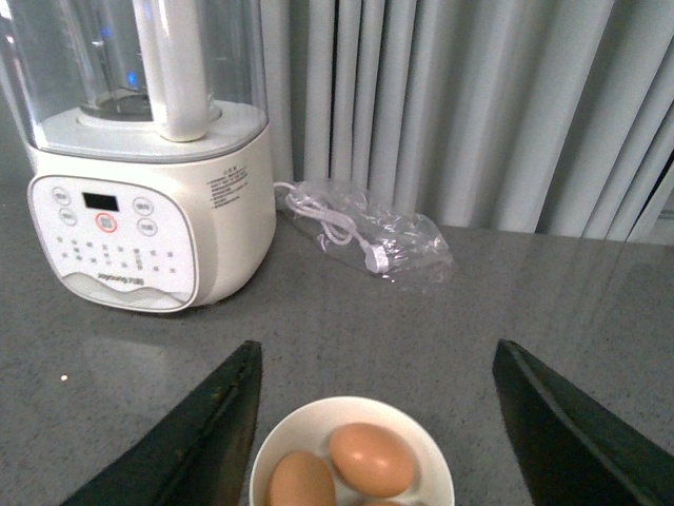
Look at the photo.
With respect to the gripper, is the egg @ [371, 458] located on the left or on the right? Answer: Right
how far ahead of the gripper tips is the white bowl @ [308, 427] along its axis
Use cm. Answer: 11.1 cm
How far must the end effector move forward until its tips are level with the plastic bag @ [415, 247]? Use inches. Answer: 14.5 in
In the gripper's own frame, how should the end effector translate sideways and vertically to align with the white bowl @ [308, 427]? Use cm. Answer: 2.9 cm to the left, 17.0 cm down
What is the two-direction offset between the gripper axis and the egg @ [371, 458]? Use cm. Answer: 1.3 cm to the right, 17.3 cm down
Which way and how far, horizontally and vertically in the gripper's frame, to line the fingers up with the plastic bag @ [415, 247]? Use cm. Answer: 8.3 cm to the right, 17.1 cm down
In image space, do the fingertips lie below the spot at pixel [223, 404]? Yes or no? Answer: No
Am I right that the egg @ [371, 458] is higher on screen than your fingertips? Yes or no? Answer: No
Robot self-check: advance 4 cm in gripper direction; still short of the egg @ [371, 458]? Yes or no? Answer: Yes
